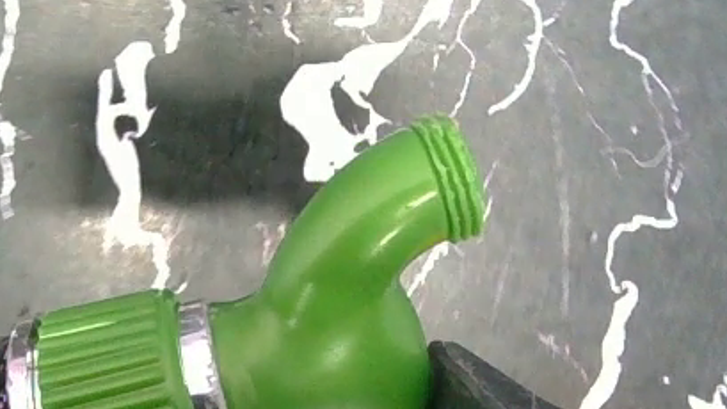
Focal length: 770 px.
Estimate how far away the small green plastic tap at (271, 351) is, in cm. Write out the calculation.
Real size ≈ 7.0 cm
Edges: (20, 328), (429, 366)
Apparent size = √((429 − 20)² + (366 − 328)²) = 411 px
Distance from the camera = focal length × real size / apparent size = 770 × 7.0 / 411 = 13.1 cm
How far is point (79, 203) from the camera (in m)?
0.202
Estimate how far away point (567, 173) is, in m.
0.203
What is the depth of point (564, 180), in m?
0.204
